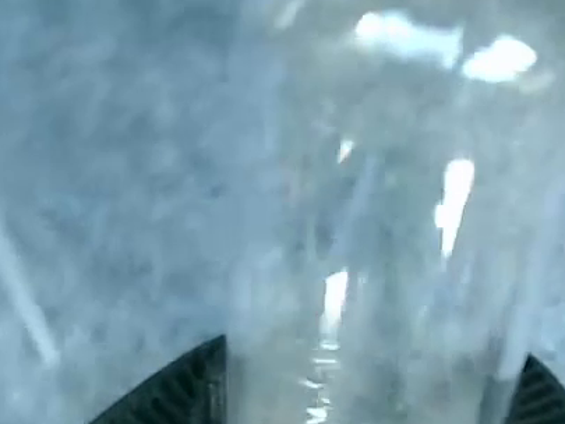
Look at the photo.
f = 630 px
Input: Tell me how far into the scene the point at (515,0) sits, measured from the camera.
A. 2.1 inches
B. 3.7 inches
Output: B. 3.7 inches
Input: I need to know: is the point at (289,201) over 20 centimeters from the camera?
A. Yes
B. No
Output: B. No
